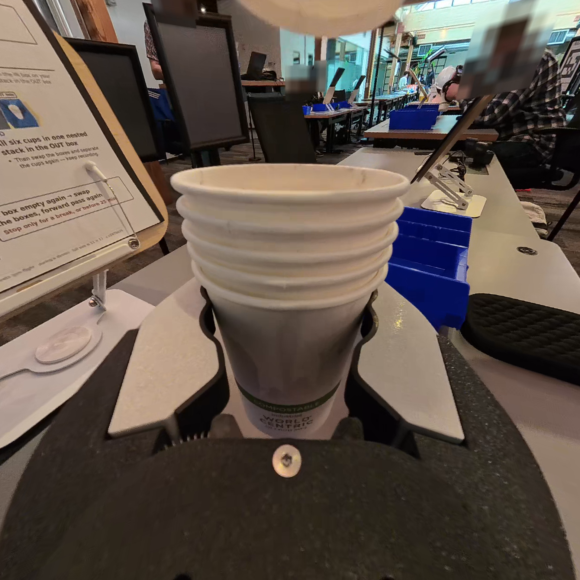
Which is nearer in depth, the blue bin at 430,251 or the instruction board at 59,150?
instruction board
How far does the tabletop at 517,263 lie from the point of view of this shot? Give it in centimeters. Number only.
48
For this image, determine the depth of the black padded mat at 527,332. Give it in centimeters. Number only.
32
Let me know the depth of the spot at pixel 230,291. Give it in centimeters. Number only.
8
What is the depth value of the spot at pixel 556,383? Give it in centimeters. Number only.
29
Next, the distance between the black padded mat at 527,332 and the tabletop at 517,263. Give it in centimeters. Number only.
24
